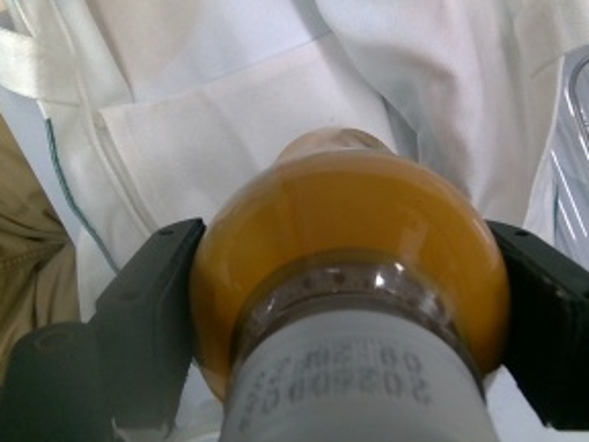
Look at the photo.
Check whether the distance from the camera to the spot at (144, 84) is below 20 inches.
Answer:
yes
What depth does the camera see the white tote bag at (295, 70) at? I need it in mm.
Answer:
Roughly 244 millimeters.
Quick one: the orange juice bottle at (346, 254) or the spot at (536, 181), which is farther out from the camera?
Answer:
Farther: the spot at (536, 181)
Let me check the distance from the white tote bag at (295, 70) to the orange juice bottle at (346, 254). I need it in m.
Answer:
About 0.193 meters, straight-line.
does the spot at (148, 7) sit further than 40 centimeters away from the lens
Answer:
no
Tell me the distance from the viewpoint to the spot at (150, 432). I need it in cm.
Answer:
7.4 centimeters or so.
